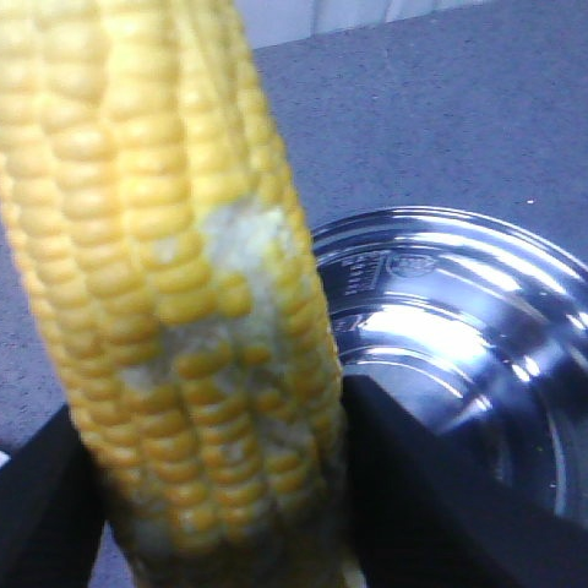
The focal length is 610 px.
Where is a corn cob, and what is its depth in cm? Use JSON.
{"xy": [152, 213], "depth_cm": 8.0}
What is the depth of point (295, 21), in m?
0.591
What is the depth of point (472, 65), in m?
0.579
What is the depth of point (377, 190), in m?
0.519
